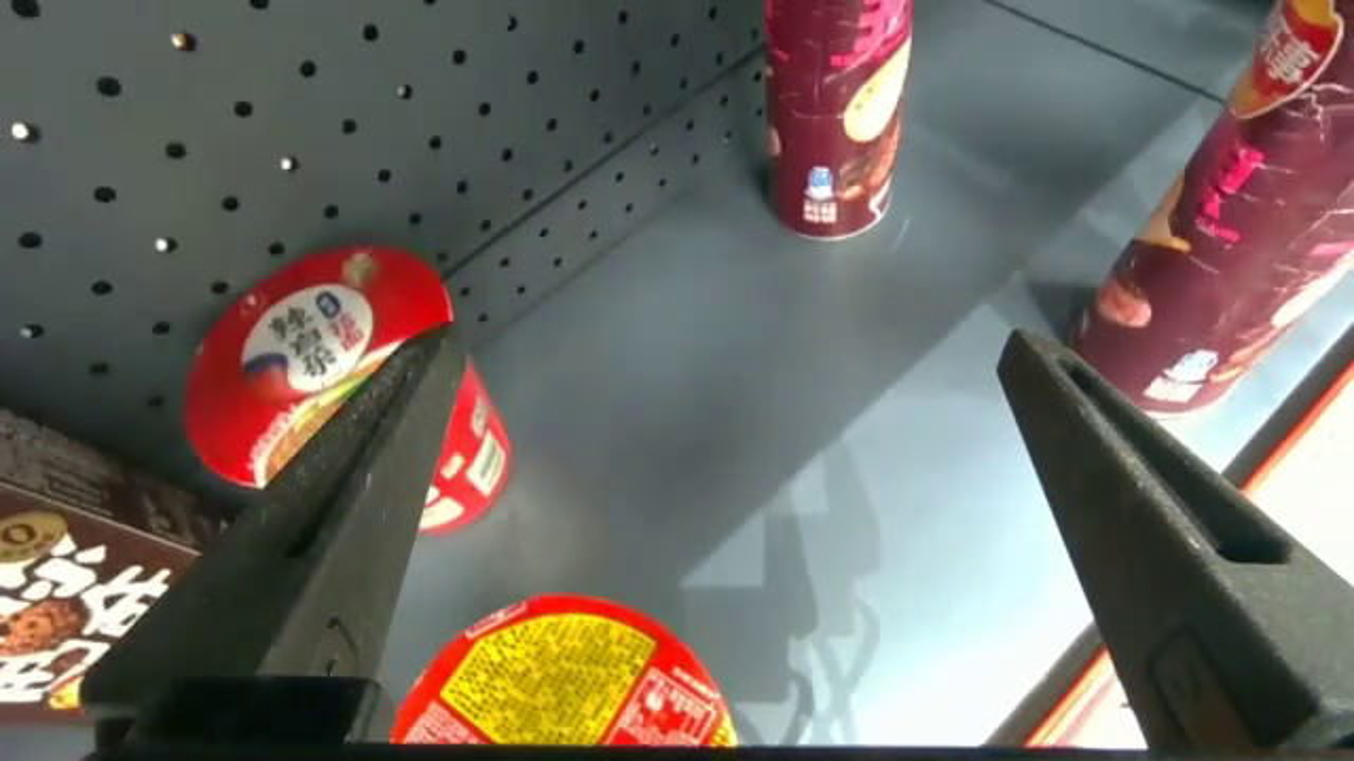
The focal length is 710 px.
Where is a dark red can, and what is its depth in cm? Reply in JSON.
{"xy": [838, 49], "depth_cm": 27.1}
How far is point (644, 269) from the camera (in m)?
0.378
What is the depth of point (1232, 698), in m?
0.072
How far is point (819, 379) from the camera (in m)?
0.332
